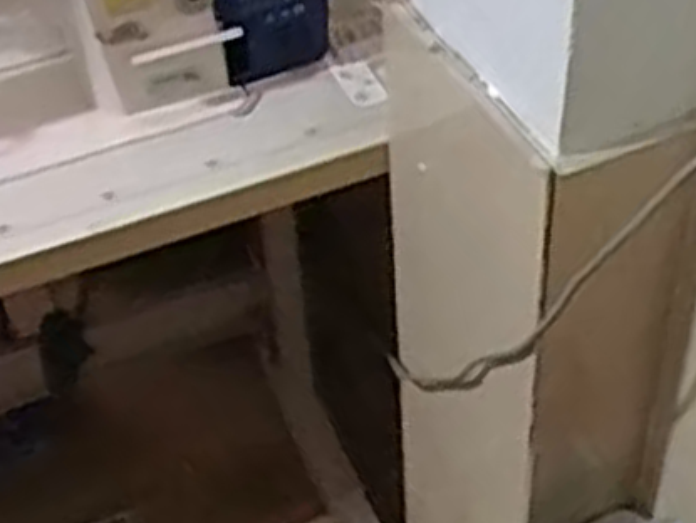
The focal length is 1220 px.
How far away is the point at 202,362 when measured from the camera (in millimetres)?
1748

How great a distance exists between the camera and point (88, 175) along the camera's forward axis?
3.747 ft

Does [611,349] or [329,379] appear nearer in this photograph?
[611,349]

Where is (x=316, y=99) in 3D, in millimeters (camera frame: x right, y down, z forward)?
(-31, -159, 1195)

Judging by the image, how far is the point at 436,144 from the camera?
3.714 feet

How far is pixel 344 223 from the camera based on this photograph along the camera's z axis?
5.141 ft

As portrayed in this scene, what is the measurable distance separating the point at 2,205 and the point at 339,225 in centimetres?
55.7

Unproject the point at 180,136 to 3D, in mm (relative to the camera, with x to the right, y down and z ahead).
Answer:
(-162, -120, 1174)

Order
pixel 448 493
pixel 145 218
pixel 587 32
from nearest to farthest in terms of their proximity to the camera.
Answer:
pixel 587 32
pixel 145 218
pixel 448 493

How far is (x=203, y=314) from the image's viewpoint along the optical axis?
1691mm

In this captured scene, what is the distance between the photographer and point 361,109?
1.179m

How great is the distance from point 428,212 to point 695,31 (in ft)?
1.366

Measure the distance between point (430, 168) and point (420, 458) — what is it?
0.480m

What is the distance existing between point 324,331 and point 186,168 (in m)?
0.537

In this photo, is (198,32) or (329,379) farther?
(329,379)

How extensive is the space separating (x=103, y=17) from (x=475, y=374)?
0.475 meters

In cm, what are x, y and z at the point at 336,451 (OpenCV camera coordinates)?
(-1.6, 25.8, 165.9)

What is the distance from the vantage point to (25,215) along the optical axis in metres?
1.095

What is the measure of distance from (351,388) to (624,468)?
1.611 ft

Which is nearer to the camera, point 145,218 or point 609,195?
point 609,195

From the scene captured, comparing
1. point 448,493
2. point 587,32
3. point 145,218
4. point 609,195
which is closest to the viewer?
point 587,32

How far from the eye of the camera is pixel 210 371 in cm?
174.6

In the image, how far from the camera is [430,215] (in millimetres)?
1202
